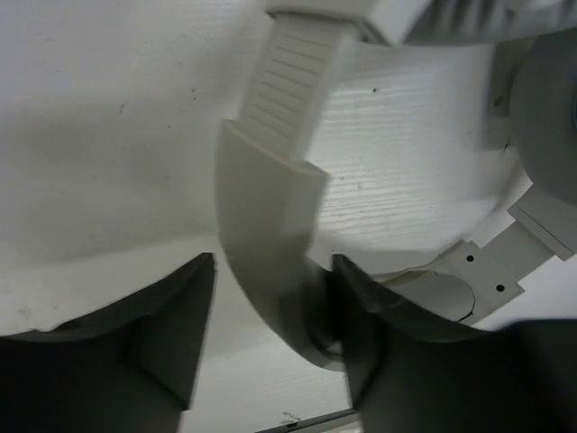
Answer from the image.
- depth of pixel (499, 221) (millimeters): 212
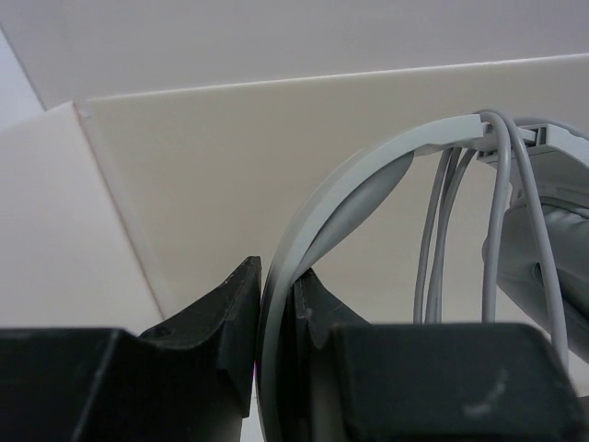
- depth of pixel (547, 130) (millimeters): 145
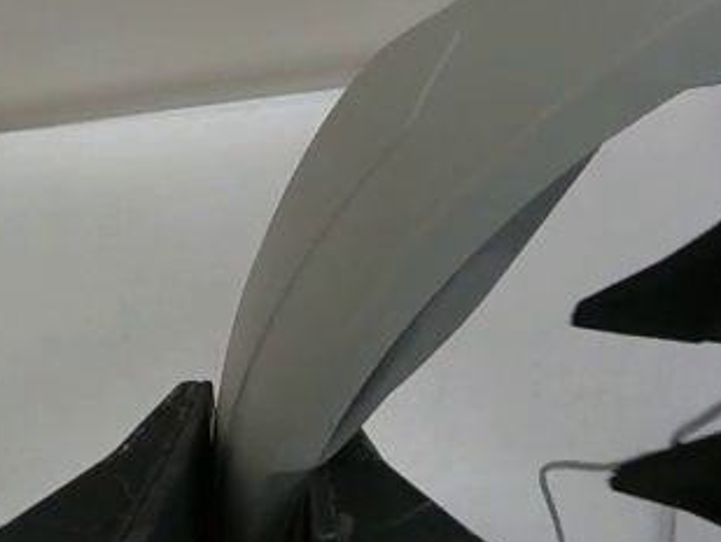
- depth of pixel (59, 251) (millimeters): 607
